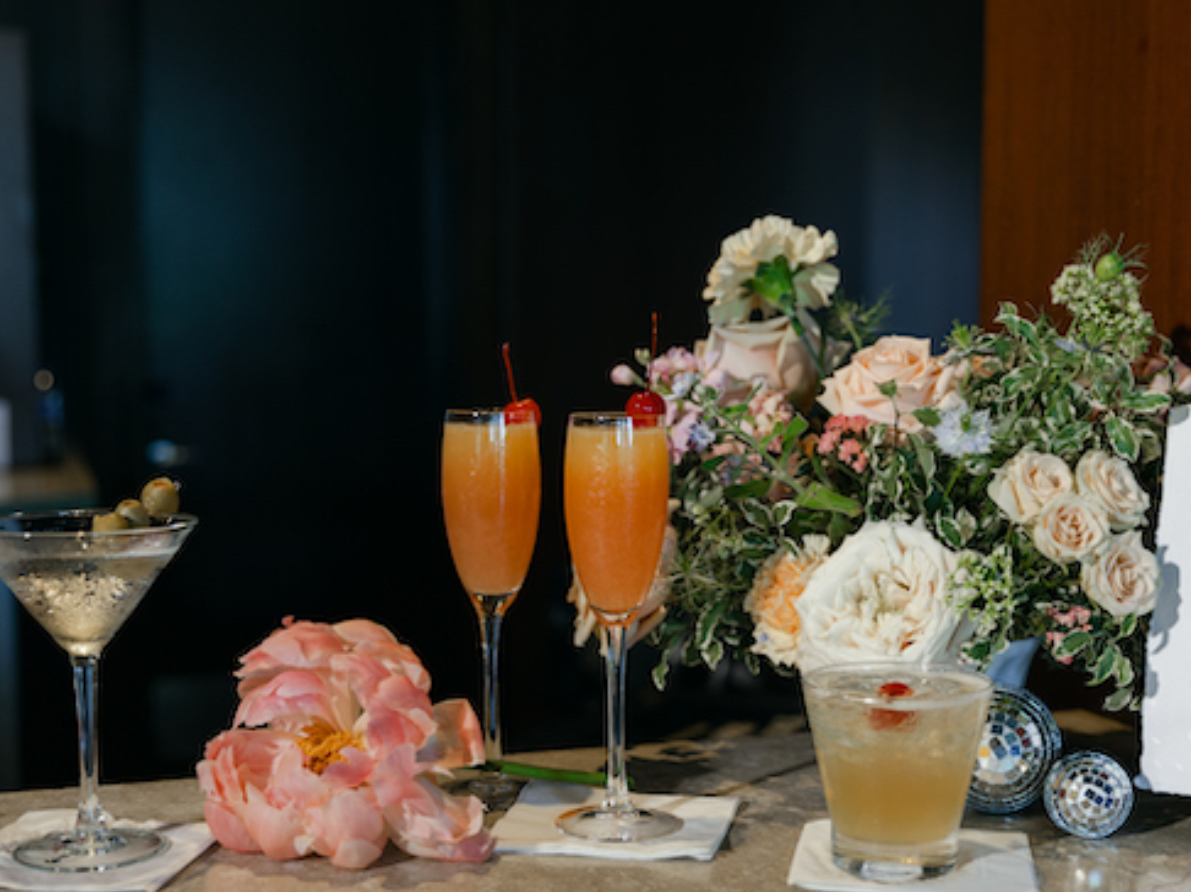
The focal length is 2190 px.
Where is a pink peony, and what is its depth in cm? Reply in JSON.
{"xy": [341, 753], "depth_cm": 106.9}
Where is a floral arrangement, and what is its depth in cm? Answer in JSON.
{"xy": [912, 471], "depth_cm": 117.7}
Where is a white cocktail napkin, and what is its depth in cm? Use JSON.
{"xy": [37, 880], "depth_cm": 104.9}
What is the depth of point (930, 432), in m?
1.179
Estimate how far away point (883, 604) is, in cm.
113.9
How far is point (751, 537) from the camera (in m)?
1.211
